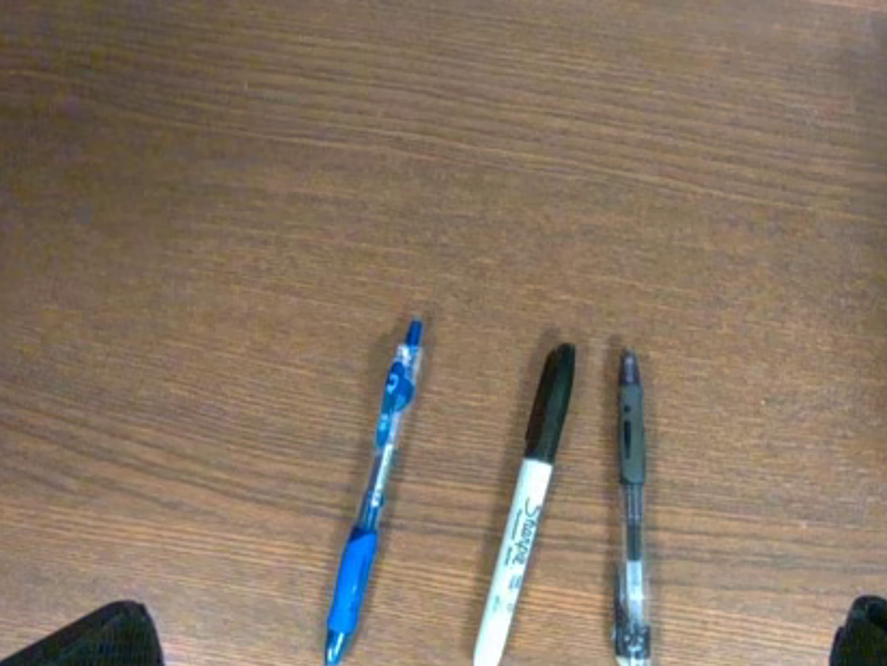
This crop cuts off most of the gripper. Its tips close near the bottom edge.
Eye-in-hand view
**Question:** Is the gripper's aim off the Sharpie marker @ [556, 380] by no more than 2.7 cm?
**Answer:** No

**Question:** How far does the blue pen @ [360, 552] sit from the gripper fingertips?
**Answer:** ~19.3 cm

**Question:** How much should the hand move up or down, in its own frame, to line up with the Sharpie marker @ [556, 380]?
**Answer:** Down: 5.1 cm

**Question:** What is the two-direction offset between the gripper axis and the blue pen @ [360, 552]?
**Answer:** Left: 5.8 cm, down: 10.8 cm

